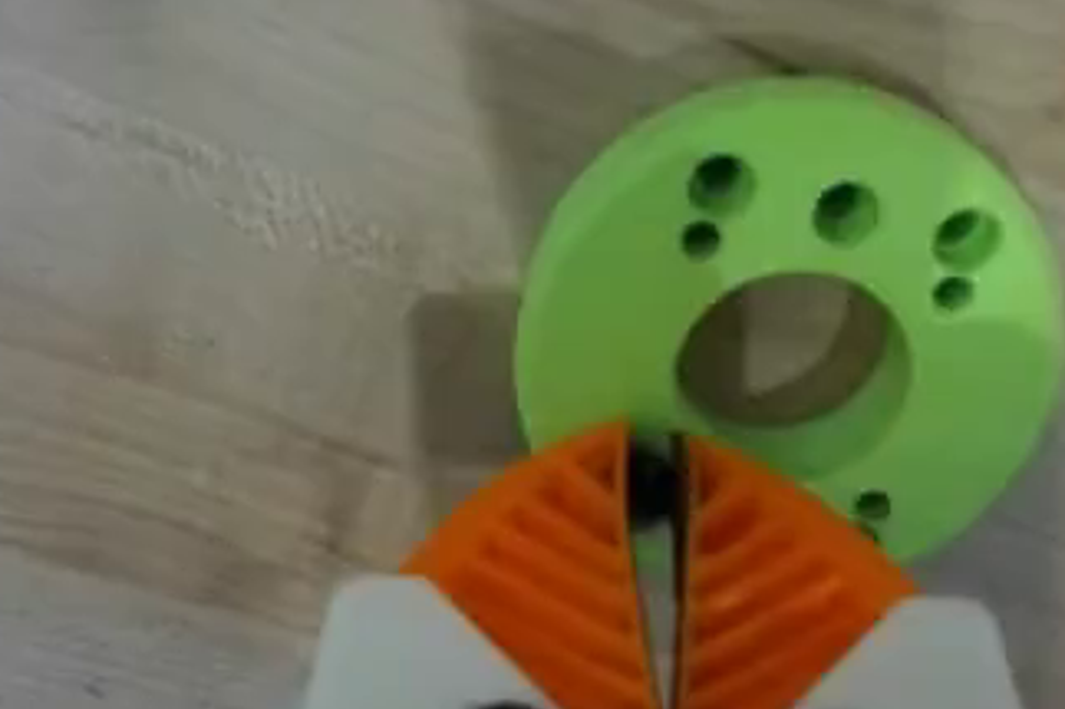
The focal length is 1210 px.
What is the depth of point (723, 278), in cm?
18.3
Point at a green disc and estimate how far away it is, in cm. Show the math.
Location: (792, 179)
Opposite edges: (550, 220), (1061, 377)
Apparent size = √((1061 - 550)² + (377 - 220)²) = 535 px
Physical size ≈ 8.5 cm
Depth = focal length × physical size / apparent size = 1210 × 8.5 / 535 = 19.2 cm
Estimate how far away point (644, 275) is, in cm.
18.3
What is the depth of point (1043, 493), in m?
0.23
